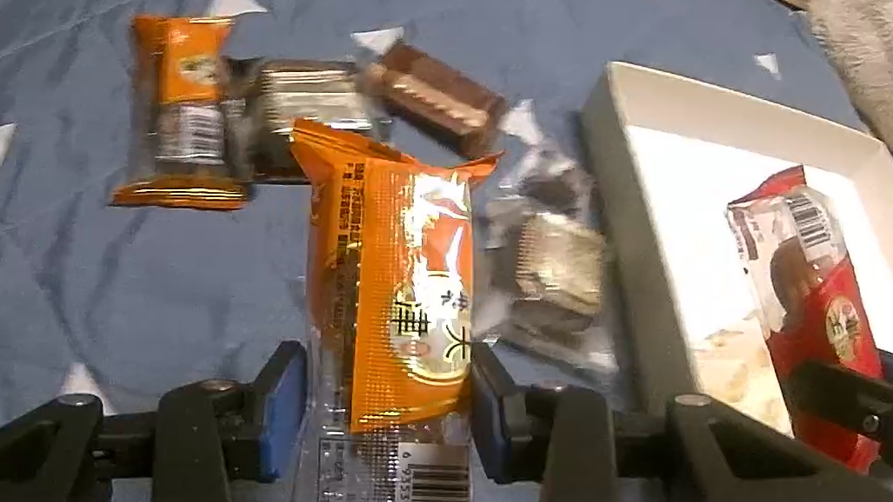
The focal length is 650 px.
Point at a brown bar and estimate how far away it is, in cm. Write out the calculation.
Position in the image: (431, 99)
Edge pixels: (368, 58), (499, 136)
Apparent size = sqrt((499 - 368)^2 + (136 - 58)^2) = 152 px
Actual size: about 9.3 cm
Distance from the camera = focal length * actual size / apparent size = 650 * 9.3 / 152 = 39.8 cm
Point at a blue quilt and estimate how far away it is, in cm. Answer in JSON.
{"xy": [40, 268], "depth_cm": 25.8}
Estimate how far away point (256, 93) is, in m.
0.322
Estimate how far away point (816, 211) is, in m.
0.196
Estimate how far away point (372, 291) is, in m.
0.141
